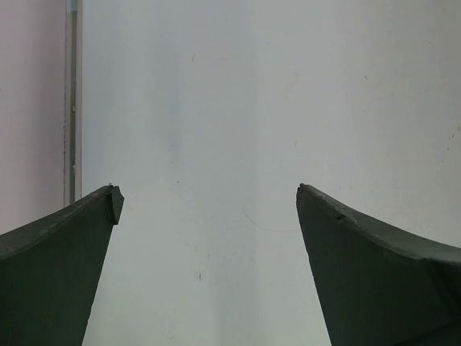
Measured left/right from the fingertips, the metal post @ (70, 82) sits 8.0 in left.
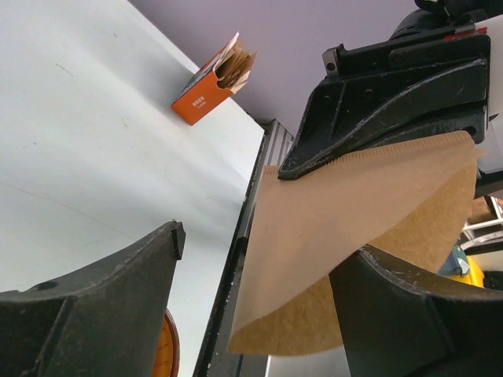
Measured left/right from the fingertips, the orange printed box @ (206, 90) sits 3.2 in left.
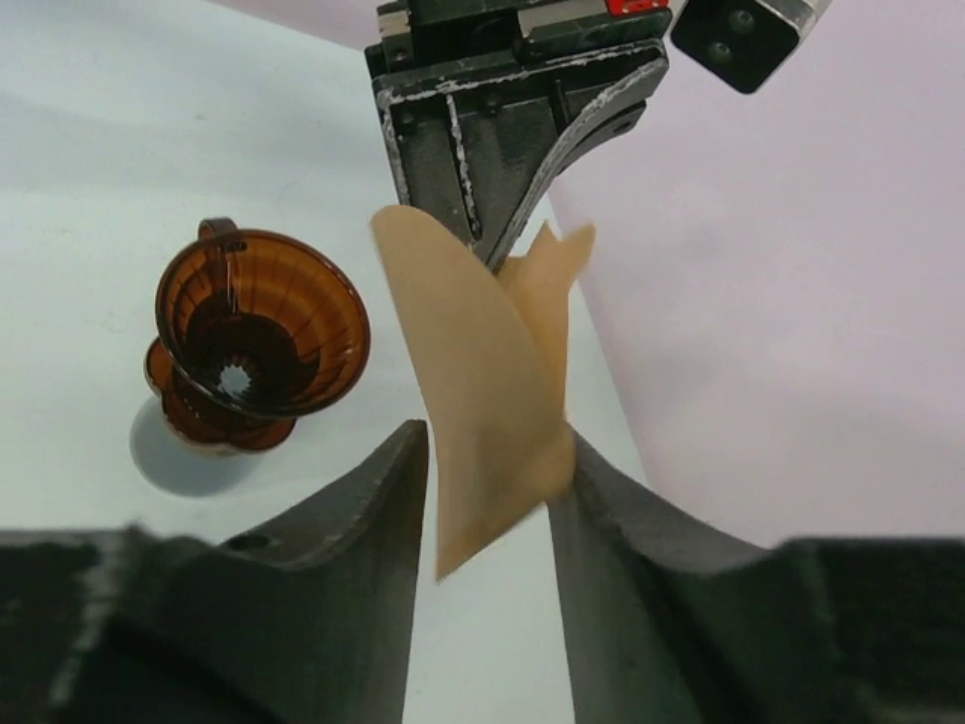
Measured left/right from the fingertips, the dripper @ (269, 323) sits 5.1 in left.
